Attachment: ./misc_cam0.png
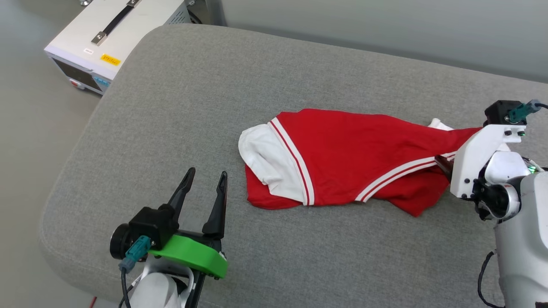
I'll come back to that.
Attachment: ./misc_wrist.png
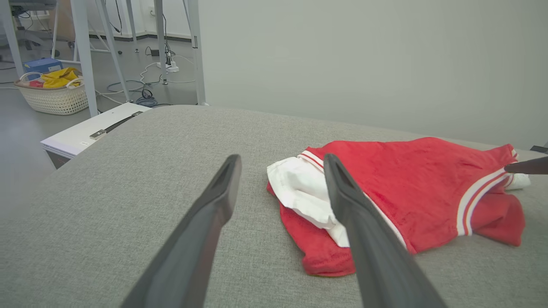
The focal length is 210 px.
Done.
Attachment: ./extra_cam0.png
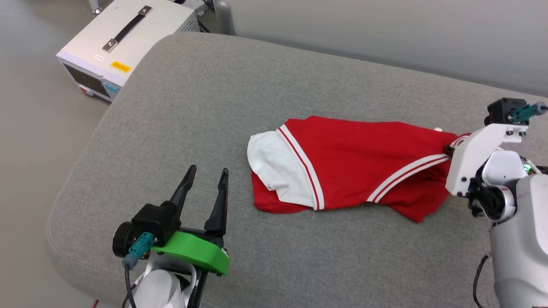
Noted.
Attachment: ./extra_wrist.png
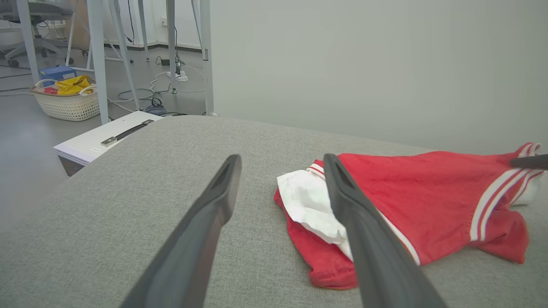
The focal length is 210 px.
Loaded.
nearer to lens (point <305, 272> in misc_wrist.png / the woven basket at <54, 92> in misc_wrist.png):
Point <305, 272> in misc_wrist.png.
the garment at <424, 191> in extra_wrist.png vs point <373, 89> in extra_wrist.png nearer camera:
The garment at <424, 191> in extra_wrist.png.
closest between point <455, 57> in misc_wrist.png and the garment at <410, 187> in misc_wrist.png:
The garment at <410, 187> in misc_wrist.png.
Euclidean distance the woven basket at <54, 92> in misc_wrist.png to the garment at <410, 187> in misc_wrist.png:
142 centimetres.
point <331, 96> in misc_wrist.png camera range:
65 centimetres.
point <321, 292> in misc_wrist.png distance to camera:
17 centimetres.
